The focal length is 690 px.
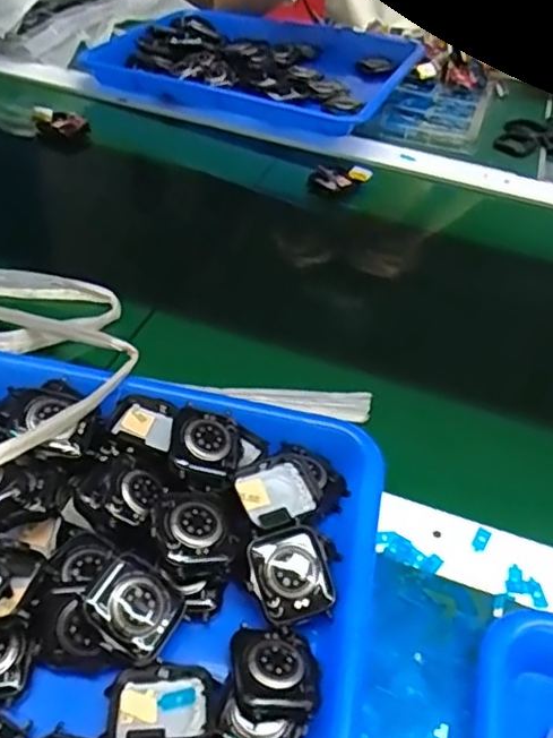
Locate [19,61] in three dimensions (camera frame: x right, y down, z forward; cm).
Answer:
(-28.8, -34.4, 78.0)

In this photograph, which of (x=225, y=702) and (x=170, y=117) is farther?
(x=170, y=117)

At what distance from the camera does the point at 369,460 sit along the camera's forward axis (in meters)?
0.37

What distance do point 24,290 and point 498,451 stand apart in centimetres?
34.3

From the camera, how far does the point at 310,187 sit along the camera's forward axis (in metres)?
0.65

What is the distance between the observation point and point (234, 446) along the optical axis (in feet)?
1.20

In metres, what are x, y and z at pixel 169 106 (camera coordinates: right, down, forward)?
(-0.113, -0.274, 0.731)

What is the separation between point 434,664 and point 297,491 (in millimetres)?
104

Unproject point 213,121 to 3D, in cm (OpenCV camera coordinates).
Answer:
(-6.6, -25.8, 72.8)

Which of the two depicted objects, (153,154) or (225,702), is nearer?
(225,702)

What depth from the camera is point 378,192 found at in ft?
3.02

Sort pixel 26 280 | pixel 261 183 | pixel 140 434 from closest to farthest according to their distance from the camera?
pixel 140 434
pixel 26 280
pixel 261 183

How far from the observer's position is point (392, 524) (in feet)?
1.24

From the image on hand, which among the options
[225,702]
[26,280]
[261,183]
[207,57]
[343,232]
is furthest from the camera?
[343,232]

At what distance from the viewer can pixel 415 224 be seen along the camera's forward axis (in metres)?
0.94

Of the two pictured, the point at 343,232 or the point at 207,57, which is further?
the point at 343,232

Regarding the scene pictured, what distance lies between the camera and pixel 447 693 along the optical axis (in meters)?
0.31

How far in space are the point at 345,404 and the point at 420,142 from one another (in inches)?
15.16

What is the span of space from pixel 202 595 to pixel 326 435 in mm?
111

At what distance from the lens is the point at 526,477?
43.7cm

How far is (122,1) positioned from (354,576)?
79.8cm

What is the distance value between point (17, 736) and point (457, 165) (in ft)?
2.01

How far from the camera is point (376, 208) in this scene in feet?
3.04
